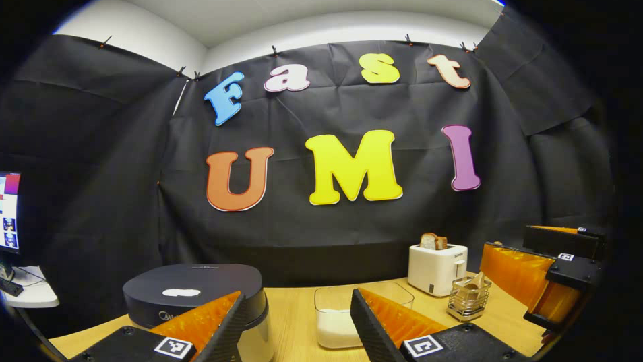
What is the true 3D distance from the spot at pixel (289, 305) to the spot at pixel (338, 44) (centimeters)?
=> 130 cm
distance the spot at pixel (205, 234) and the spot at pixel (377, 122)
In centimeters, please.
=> 84 cm
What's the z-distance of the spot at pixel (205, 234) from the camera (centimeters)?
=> 75 cm
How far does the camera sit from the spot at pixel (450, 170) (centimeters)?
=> 67 cm
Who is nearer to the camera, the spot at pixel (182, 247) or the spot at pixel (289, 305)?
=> the spot at pixel (289, 305)
